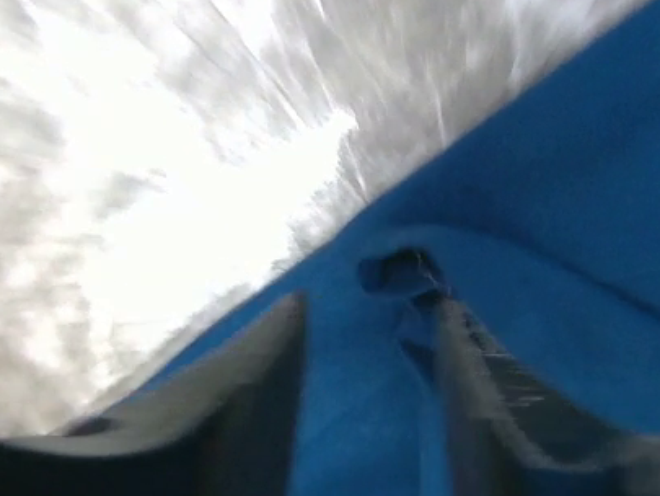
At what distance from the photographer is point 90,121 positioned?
207 millimetres

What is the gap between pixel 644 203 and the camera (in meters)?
0.176

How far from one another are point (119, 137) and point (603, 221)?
15.0 centimetres

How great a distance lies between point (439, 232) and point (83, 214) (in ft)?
0.377

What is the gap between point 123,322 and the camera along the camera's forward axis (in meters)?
0.221

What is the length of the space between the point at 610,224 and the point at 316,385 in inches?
3.99

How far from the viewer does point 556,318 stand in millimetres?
183

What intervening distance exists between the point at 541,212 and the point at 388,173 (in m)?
0.048

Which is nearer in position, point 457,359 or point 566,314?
point 457,359

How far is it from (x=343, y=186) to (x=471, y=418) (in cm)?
12.4

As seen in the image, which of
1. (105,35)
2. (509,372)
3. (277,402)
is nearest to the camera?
(509,372)

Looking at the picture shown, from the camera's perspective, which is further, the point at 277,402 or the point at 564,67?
the point at 564,67

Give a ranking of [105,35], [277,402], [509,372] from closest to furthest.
[509,372] → [277,402] → [105,35]

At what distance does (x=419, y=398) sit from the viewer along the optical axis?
0.652ft

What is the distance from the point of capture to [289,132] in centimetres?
19.8

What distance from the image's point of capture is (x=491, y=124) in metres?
0.184

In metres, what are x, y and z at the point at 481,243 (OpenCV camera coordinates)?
(0.045, -0.001, 0.184)

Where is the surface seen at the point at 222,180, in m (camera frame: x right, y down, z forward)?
(-0.033, -0.021, 0.205)

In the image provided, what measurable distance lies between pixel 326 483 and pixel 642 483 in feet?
0.605

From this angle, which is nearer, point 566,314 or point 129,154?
point 566,314

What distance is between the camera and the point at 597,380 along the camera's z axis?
183mm

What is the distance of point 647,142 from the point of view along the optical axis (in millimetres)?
172

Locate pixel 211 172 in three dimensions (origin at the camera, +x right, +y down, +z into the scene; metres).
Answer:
(-0.037, -0.024, 0.205)
